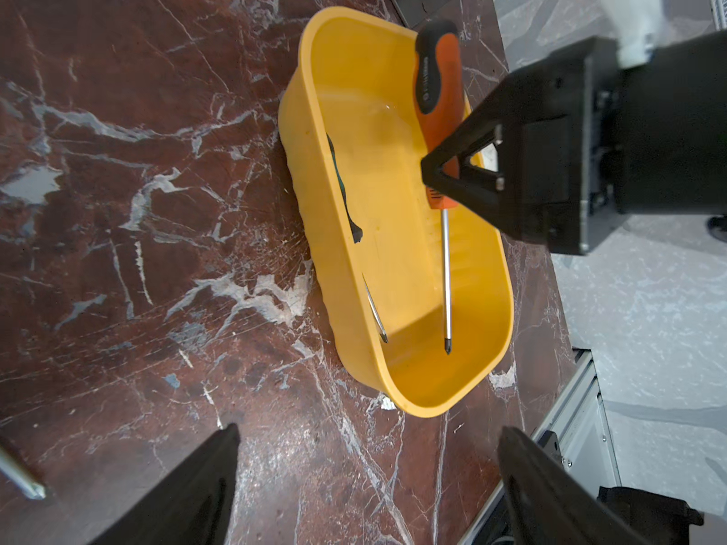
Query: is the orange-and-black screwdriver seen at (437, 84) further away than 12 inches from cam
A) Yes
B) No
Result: B)
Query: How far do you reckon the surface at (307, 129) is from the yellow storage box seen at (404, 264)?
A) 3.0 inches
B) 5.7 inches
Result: B)
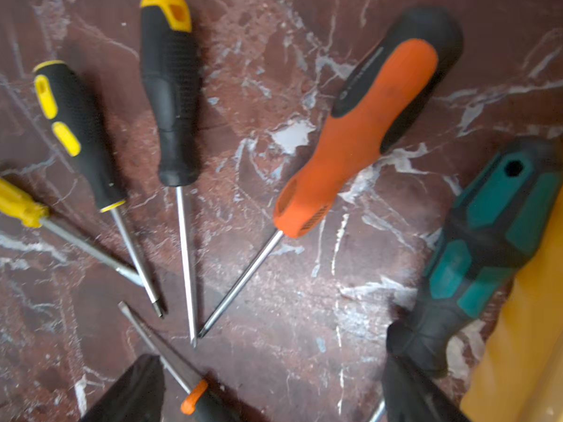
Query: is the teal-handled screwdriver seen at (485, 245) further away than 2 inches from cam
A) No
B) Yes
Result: B)
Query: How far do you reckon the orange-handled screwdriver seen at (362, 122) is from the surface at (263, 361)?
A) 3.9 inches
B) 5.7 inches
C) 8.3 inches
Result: B)
